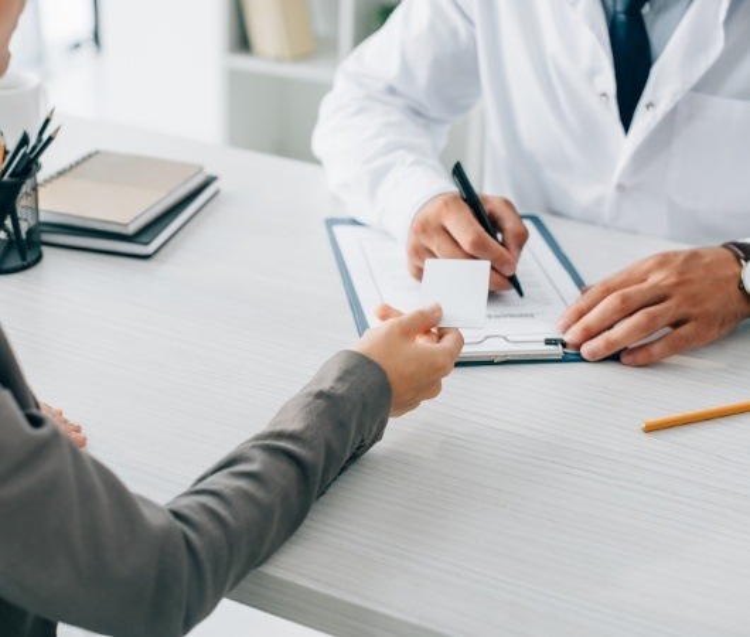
What's the depth of the book cover at 139,238 in this frame? A rough figure will do. Tell me briefly. Answer: Roughly 165 centimetres.
Find out if the clipboard at 507,309 is farther than 330 centimetres from the camera Answer: No.
In the actual world, the white card at 457,290 is how far from the book cover at 139,238? A rough figure will do. Tell me briefly. Answer: Roughly 35 centimetres.
How far from the black pen at 479,213 is the clipboard at 507,309? A rough figure will do. Tell me briefly. Answer: Just about 14 centimetres.
Where along the depth axis is the point at 490,527, counting from the camera? A rough figure will do. Tell me briefly. Answer: Roughly 129 centimetres.
